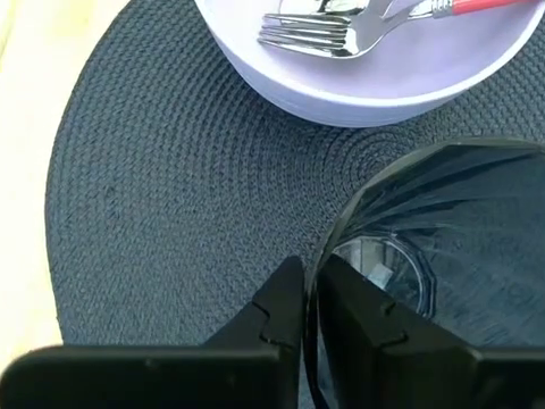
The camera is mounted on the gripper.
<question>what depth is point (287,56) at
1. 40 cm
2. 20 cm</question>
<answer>2.</answer>
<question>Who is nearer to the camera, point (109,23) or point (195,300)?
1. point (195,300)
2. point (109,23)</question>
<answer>1.</answer>
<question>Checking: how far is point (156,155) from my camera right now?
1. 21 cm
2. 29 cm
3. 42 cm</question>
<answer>1.</answer>
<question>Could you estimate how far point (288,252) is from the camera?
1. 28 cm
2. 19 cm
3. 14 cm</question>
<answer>2.</answer>
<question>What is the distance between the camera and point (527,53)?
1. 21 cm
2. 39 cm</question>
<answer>1.</answer>
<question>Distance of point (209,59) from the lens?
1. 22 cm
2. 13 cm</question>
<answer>1.</answer>
